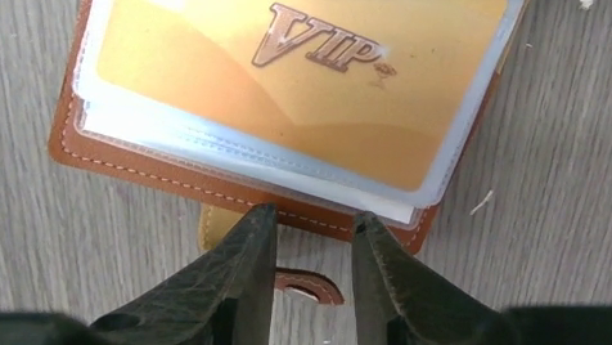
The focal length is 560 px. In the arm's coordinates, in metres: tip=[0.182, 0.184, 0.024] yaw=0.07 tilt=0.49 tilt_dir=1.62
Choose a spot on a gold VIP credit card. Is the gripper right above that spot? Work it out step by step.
Gold VIP credit card: at (298, 70)
Spot straight below the gripper: (311, 221)
Error right in the picture ≈ -0.002 m
Error up in the picture ≈ 0.041 m
Picture right, in the arm's axes = (cos(yaw), sin(yaw)) = (cos(0.07), sin(0.07)) = (0.998, 0.070)
Picture up, in the arm's axes = (-sin(yaw), cos(yaw)) = (-0.070, 0.998)
Move = error right · picture right + error up · picture up = -0.002 · (0.998, 0.070) + 0.041 · (-0.070, 0.998) = (-0.005, 0.041) m
New position = tip + move = (0.182, 0.184) + (-0.005, 0.041) = (0.177, 0.225) m
Distance to move = √((-0.005)² + 0.041²) = 0.041 m
Lined up (within 0.02 m)? 0.041 ≥ 0.02, so no
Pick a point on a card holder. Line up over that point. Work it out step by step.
Card holder: at (118, 160)
Spot straight below the gripper: (311, 221)
Error right in the picture ≈ -0.048 m
Error up in the picture ≈ 0.018 m
Picture right, in the arm's axes = (cos(yaw), sin(yaw)) = (cos(0.07), sin(0.07)) = (0.998, 0.070)
Picture up, in the arm's axes = (-sin(yaw), cos(yaw)) = (-0.070, 0.998)
Move = error right · picture right + error up · picture up = -0.048 · (0.998, 0.070) + 0.018 · (-0.070, 0.998) = (-0.049, 0.015) m
New position = tip + move = (0.182, 0.184) + (-0.049, 0.015) = (0.133, 0.199) m
Distance to move = √((-0.049)² + 0.015²) = 0.051 m
Lined up to begin with (within 0.02 m)? 0.051 ≥ 0.02, so no
